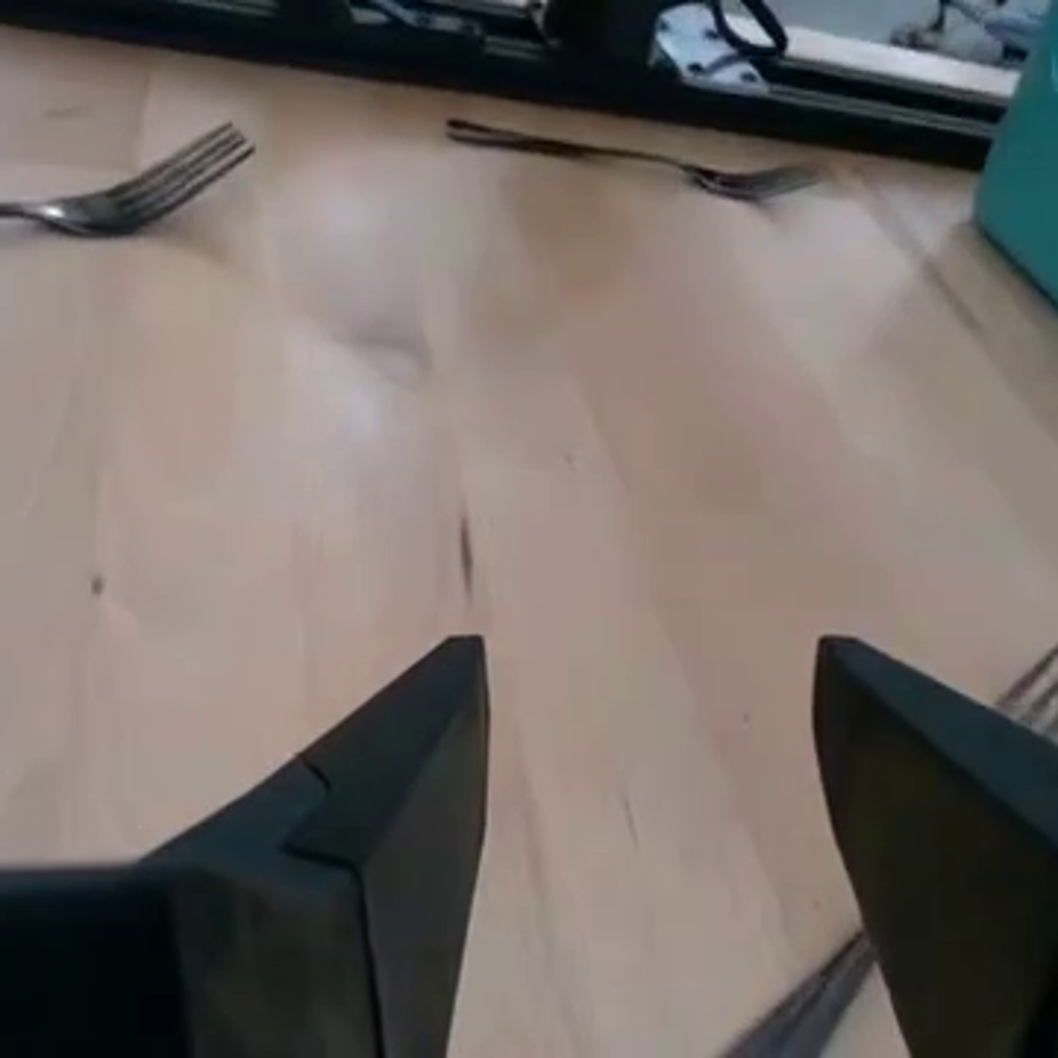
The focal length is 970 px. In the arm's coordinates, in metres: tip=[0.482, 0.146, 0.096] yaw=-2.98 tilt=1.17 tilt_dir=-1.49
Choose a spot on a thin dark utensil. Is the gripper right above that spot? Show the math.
Thin dark utensil: pixel (827, 997)
Spot straight below the gripper: (507, 1014)
Gap right in the picture ~ 0.064 m
Gap up in the picture ~ 0.009 m
Picture right, in the arm's axes = (cos(yaw), sin(yaw)) = (cos(-2.98), sin(-2.98)) = (-0.987, -0.161)
Picture up, in the arm's axes = (-sin(yaw), cos(yaw)) = (0.161, -0.987)
Move = gap right * picture right + gap up * picture up = 0.064 * (-0.987, -0.161) + 0.009 * (0.161, -0.987) = (-0.062, -0.019) m
Target = tip + move = (0.482, 0.146) + (-0.062, -0.019) = (0.420, 0.127) m
Distance to move = sqrt((-0.062)**2 + (-0.019)**2) = 0.065 m
Lined up (within 0.02 m)? 0.065 >= 0.02, so no
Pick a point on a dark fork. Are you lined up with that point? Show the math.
Dark fork: pixel (101, 216)
Spot straight below the gripper: (507, 1014)
Gap right in the picture ~ -0.148 m
Gap up in the picture ~ 0.234 m
Picture right, in the arm's axes = (cos(yaw), sin(yaw)) = (cos(-2.98), sin(-2.98)) = (-0.987, -0.161)
Picture up, in the arm's axes = (-sin(yaw), cos(yaw)) = (0.161, -0.987)
Move = gap right * picture right + gap up * picture up = -0.148 * (-0.987, -0.161) + 0.234 * (0.161, -0.987) = (0.184, -0.207) m
Target = tip + move = (0.482, 0.146) + (0.184, -0.207) = (0.666, -0.061) m
Distance to move = sqrt(0.184**2 + (-0.207)**2) = 0.277 m
Lined up (within 0.02 m)? 0.277 >= 0.02, so no
